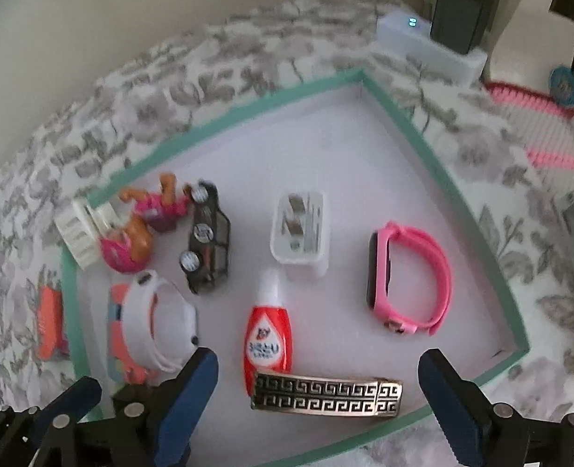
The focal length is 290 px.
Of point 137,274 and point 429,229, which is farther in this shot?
point 137,274

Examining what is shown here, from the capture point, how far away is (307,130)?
0.215 m

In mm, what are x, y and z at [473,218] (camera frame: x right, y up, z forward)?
(105, 12, 139)

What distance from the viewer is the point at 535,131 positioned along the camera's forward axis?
0.643 ft

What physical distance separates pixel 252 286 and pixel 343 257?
2.37 inches

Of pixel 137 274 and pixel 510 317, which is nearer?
pixel 510 317

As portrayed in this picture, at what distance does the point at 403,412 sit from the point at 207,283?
137 millimetres

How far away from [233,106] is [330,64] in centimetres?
10.1

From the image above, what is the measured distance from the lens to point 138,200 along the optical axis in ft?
0.630

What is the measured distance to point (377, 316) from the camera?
5.79 inches

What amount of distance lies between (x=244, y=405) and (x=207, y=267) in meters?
0.087

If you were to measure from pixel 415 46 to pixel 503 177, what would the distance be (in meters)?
0.158

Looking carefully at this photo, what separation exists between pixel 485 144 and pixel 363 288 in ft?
0.527

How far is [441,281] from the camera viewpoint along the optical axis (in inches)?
5.83

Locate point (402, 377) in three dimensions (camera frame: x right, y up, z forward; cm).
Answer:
(6.6, -8.2, 14.0)

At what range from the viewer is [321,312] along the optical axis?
16.4 centimetres

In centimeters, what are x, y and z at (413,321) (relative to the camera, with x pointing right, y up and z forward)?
(6.7, -4.6, 13.7)

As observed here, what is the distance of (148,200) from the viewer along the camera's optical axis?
7.52 inches

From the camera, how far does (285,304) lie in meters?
0.170

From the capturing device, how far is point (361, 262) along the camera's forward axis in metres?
0.170

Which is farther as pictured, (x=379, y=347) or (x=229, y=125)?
(x=229, y=125)
